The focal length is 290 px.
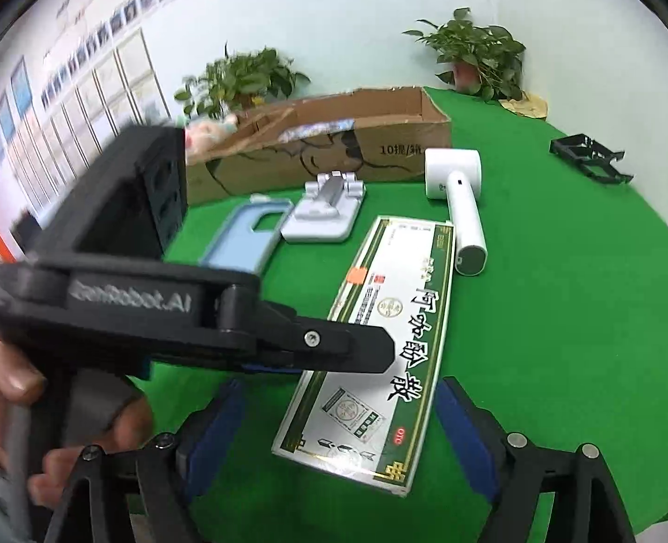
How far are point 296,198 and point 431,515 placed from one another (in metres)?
0.34

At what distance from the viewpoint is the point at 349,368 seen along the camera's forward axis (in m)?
0.10

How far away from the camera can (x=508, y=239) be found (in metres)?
0.23

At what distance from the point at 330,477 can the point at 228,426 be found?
0.07 m

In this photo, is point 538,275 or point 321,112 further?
point 321,112

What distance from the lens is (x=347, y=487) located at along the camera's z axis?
4.56 inches

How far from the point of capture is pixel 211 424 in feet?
0.24

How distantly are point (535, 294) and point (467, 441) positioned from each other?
0.16m

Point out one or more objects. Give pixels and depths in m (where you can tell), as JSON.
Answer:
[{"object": "box", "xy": [410, 275]}, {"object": "open cardboard carton", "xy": [329, 143], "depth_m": 0.318}, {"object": "black bracket", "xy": [585, 160]}]

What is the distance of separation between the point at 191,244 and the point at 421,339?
0.29m

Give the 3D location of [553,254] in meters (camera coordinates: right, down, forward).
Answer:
(0.203, -0.022, 0.210)

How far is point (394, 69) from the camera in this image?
1.04 m

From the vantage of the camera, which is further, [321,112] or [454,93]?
[454,93]

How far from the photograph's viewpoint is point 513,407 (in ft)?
0.42

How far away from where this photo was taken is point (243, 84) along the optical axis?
90.6 cm

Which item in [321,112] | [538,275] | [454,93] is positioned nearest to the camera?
[538,275]

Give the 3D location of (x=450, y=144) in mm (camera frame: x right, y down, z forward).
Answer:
(134, -153, 295)

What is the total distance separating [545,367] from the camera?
0.14 m
